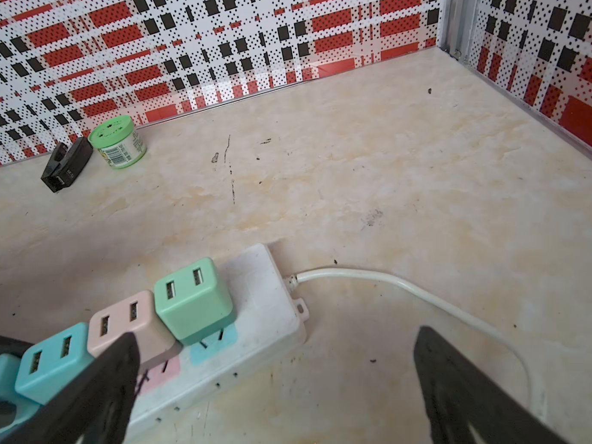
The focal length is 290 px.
If the image is turned a quarter turn clockwise, does the blue socket block @ (58, 357) end up lower or higher than the plug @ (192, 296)?
Answer: higher
Relative to the plug, is a rightward gripper move in the camera view a move toward or away from it?
Answer: away from
Which way should the blue socket block @ (58, 357) be pushed to move it toward the nearest side edge of the photo, right or left?
Answer: left
